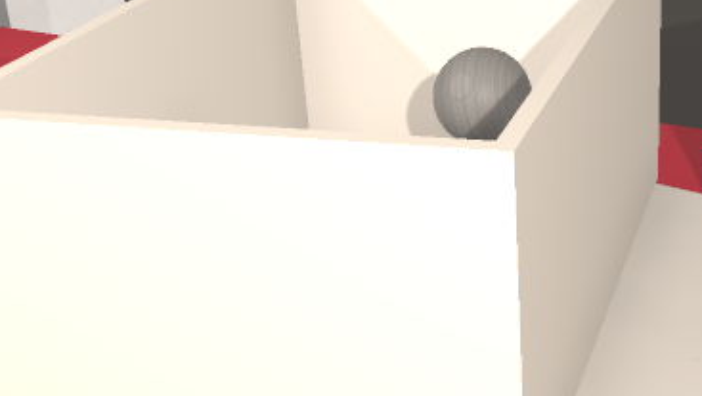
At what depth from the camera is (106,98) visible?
674 mm

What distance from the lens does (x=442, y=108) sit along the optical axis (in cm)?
68.4

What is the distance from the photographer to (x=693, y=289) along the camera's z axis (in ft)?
2.305

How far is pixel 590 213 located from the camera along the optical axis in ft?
2.026

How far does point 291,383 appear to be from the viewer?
54.3 centimetres

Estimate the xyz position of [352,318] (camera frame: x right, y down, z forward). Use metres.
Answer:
(0.001, 0.049, 0.518)

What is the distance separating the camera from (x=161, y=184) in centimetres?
52.5

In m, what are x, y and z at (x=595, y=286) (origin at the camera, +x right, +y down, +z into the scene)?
(0.126, 0.046, 0.648)

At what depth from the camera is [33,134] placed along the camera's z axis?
21.15 inches

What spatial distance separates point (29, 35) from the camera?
1.302 m

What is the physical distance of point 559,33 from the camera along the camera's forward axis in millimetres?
825

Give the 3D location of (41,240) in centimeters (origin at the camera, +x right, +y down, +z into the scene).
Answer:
(-13.1, 1.8, 55.9)
